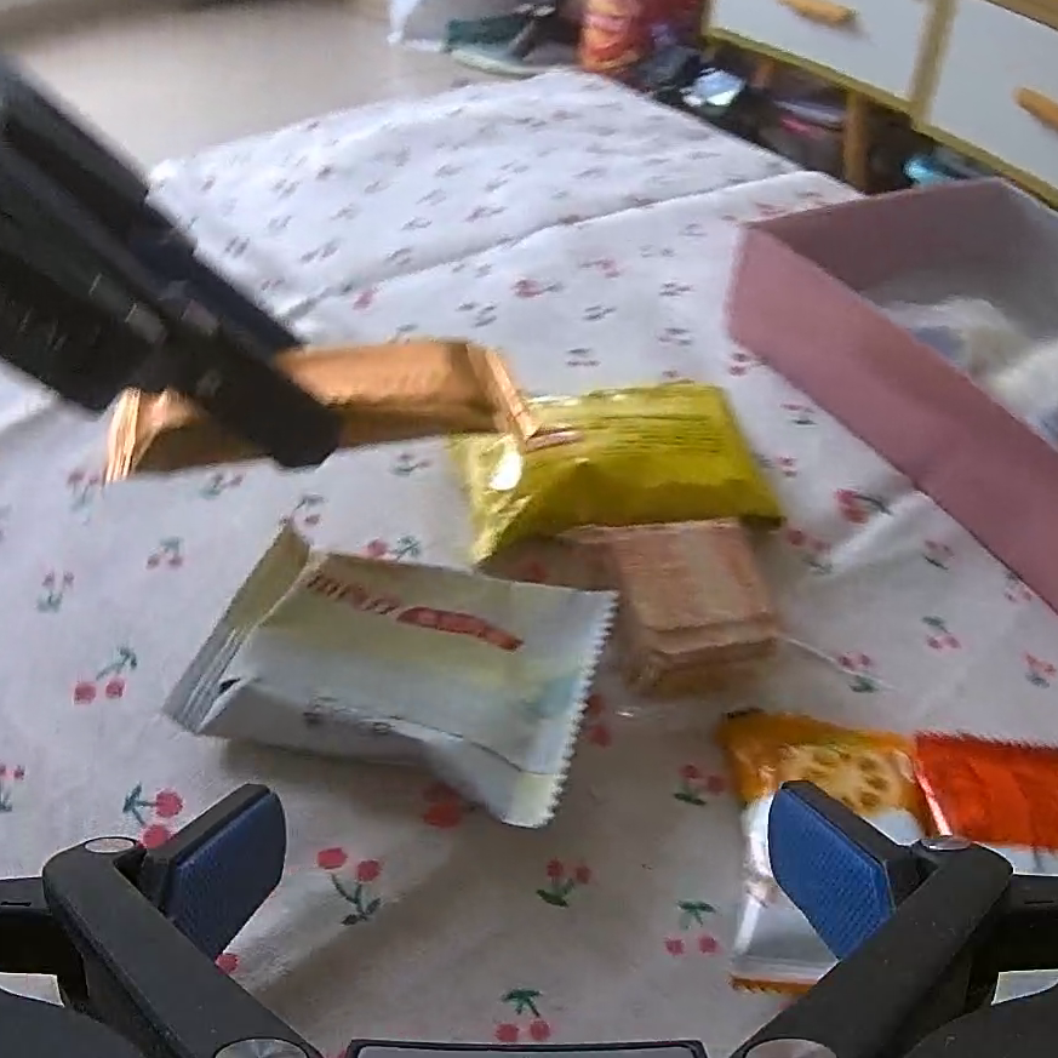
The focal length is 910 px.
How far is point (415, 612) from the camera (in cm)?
20.5
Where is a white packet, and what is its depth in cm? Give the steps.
Pixel: (406, 665)
Edges: (225, 611), (582, 715)
Apparent span = √((582 - 225)² + (715 - 611)²) = 372 px
Physical span ≈ 8.5 cm
Depth = focal length · physical span / apparent span = 910 · 8.5 / 372 = 20.8 cm
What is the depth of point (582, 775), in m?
0.198
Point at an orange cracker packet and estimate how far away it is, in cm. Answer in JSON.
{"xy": [879, 787], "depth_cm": 19.0}
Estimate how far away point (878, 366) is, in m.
0.269
